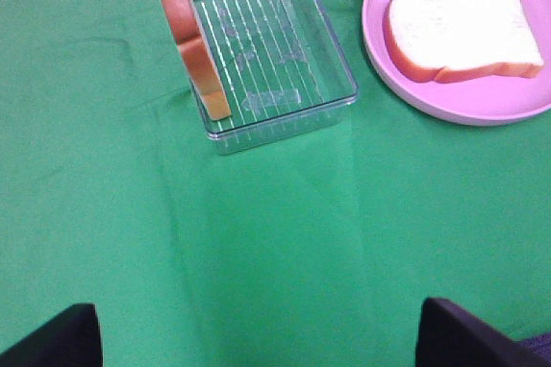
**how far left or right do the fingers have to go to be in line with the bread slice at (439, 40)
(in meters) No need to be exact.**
0.17 meters to the right

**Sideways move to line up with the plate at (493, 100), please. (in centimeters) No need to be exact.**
22 centimeters to the right

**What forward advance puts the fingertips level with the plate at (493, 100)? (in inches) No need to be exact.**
approx. 14 inches

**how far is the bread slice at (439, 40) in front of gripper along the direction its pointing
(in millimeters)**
approx. 364 millimeters

